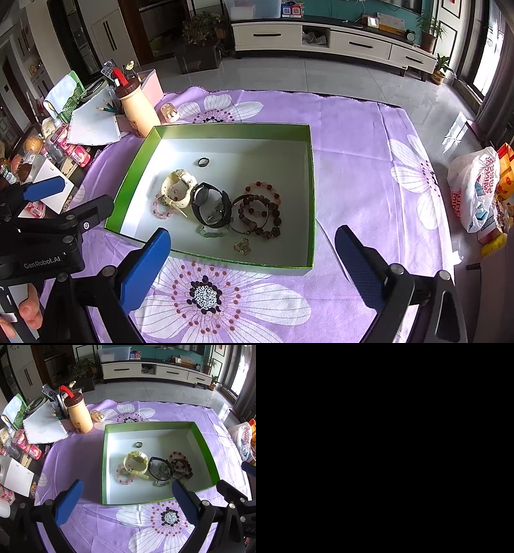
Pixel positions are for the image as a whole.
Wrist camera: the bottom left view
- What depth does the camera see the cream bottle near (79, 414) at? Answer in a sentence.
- From the lens, the cream bottle near (79, 414) is about 31.0 centimetres away.
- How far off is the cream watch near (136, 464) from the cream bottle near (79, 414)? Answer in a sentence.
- Taking depth into account, the cream bottle near (79, 414) and the cream watch near (136, 464) are 23.4 centimetres apart.
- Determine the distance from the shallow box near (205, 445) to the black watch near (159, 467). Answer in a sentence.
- distance from the shallow box near (205, 445) to the black watch near (159, 467) is roughly 14.9 centimetres
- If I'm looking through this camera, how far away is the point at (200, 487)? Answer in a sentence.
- The point at (200, 487) lies at roughly 24.8 centimetres from the camera.
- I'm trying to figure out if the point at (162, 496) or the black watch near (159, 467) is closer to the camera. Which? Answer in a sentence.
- Looking at the point at (162, 496) and the black watch near (159, 467), the camera sits closer to the point at (162, 496).
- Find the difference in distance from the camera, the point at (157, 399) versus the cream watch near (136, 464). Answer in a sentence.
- Relative to the cream watch near (136, 464), the point at (157, 399) is further back by 98.1 centimetres.
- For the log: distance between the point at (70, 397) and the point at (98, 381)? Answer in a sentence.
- The vector from the point at (70, 397) to the point at (98, 381) has a length of 165.5 centimetres.
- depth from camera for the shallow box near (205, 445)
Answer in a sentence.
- The camera sees the shallow box near (205, 445) at a depth of 25.1 centimetres.
